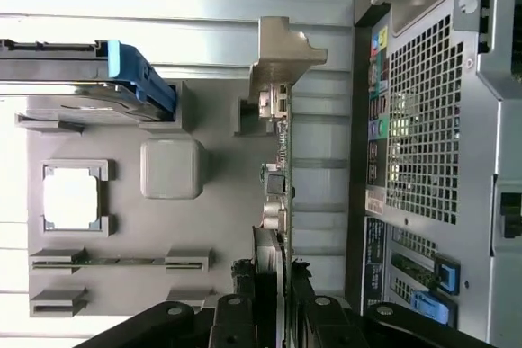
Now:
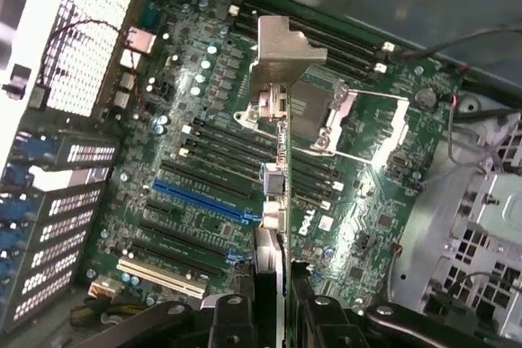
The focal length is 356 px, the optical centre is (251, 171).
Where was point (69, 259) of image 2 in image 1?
out of view
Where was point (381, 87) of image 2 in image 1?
out of view
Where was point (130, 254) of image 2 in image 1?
hidden
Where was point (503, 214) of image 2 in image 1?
out of view
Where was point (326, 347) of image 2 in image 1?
on the gripper
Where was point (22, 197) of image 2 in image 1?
hidden
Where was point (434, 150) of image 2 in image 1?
out of view
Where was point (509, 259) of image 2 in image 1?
out of view
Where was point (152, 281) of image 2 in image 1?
out of view
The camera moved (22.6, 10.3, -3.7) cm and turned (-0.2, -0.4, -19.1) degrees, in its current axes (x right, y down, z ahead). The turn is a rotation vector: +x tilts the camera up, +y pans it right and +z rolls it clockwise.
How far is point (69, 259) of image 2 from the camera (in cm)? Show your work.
Same point in image 1: out of view, so can't triangulate
Depth ≈ 31.3 cm
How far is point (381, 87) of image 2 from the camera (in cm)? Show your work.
Same point in image 1: out of view, so can't triangulate
Depth ≈ 33.7 cm
